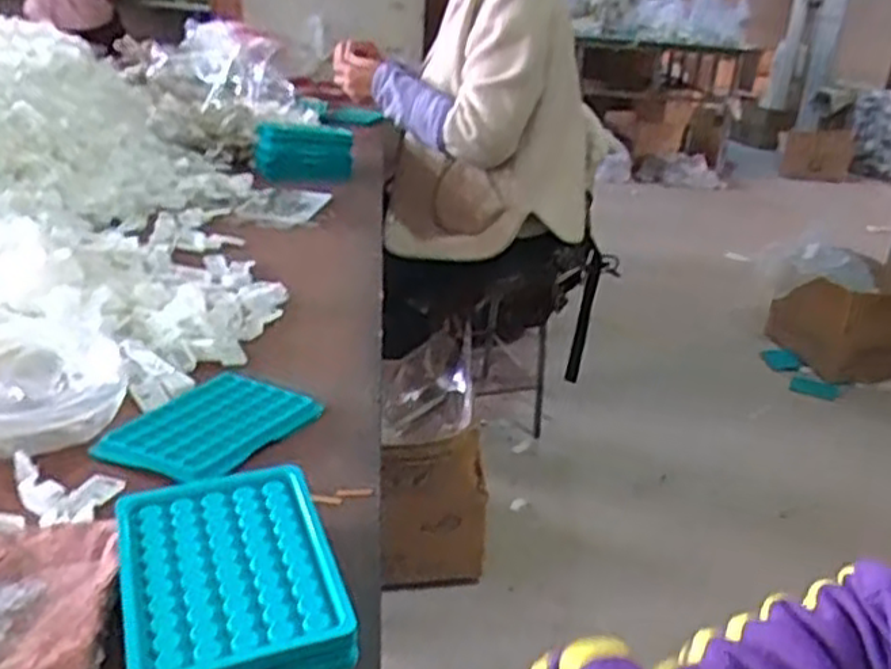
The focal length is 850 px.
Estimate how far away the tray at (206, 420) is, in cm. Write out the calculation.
Opposite edges: (89, 454), (323, 405)
Actual size ≈ 16.5 cm
Size in pixels = sqrt((323 - 89)^2 + (454 - 405)^2) = 239 px
Distance = focal length * actual size / size in pixels = 850 * 16.5 / 239 = 58.7 cm
